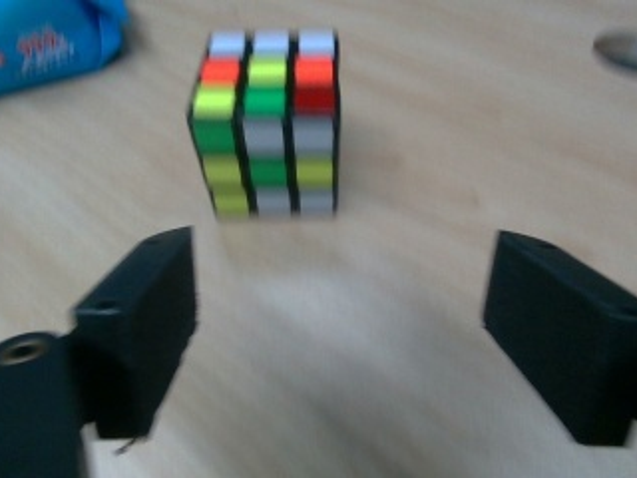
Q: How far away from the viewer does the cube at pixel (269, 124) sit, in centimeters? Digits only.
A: 15
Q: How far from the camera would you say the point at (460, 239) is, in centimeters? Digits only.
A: 19
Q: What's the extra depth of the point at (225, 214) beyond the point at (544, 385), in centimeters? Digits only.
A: 11
